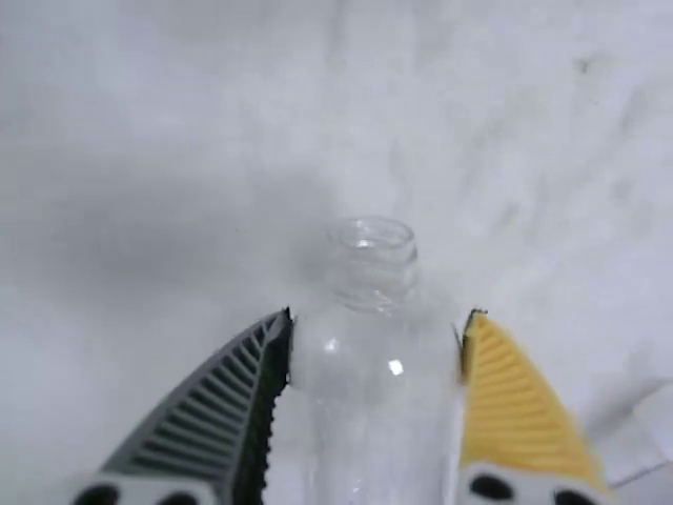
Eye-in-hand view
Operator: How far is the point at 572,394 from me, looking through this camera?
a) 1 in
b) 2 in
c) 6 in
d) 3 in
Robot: c
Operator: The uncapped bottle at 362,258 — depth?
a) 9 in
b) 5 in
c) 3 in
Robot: b
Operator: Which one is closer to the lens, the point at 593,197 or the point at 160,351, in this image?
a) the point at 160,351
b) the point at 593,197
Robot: b
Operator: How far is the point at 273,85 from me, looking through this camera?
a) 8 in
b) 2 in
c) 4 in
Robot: c
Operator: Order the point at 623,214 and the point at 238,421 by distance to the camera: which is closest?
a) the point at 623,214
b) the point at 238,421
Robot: b
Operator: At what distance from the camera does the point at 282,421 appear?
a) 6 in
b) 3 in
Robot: a
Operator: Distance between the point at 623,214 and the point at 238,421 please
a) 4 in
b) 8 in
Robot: a
